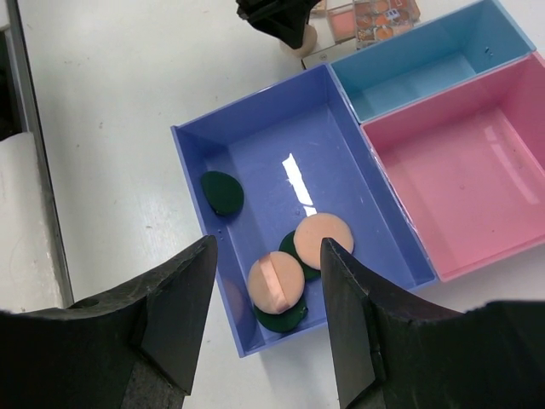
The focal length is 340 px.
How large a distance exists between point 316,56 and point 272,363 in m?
0.344

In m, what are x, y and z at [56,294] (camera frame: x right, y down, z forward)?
(-0.255, 0.105, 0.377)

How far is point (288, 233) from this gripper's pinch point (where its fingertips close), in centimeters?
19.9

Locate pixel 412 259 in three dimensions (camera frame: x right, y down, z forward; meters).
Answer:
(0.119, 0.052, 0.300)

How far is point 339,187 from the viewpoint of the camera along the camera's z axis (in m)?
0.358

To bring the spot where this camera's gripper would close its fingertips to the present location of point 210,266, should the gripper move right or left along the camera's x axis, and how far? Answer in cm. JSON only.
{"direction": "left", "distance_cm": 2.3}

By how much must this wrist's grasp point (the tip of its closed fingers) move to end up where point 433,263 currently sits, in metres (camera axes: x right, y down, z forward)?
(0.124, 0.029, 0.108)

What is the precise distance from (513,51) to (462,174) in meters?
0.120

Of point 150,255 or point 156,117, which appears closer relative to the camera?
point 150,255

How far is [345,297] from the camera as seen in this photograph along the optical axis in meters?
0.094

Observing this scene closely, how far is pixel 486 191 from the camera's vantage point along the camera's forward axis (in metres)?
0.331

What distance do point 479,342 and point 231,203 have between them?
12.89 inches

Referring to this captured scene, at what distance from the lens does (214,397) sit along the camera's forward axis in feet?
1.065

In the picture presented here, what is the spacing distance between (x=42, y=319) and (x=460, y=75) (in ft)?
1.408

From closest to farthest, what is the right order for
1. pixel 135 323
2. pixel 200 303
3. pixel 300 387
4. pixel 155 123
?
pixel 135 323 → pixel 200 303 → pixel 300 387 → pixel 155 123

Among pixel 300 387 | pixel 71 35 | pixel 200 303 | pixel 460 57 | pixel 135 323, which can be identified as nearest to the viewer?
pixel 135 323

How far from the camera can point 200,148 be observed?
377 mm

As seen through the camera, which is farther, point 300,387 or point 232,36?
point 232,36

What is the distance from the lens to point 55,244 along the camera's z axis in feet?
1.312

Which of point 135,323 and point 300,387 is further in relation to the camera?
point 300,387

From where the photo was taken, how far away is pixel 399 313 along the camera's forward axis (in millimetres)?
67

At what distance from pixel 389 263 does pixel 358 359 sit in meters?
0.265

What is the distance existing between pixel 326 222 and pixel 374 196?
0.192ft

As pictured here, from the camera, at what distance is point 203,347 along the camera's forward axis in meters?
0.339

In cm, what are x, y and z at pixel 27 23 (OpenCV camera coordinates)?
(-39.6, -28.0, 52.0)

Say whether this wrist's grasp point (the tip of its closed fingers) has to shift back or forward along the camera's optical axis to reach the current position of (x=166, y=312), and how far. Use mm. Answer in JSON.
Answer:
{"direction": "back", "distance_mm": 62}

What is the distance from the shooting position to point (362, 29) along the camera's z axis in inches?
15.44
